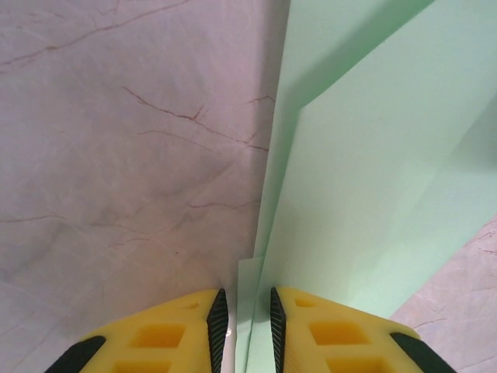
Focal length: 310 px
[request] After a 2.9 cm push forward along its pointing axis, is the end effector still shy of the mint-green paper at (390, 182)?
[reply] no
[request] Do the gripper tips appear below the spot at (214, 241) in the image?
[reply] Yes.
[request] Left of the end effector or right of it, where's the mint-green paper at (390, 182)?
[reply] Right, judging by the image.
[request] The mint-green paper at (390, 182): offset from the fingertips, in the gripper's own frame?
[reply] You'd move 4.5 cm right, 3.3 cm up and 1.7 cm forward.
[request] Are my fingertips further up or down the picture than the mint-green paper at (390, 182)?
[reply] The fingertips are further down in the picture.
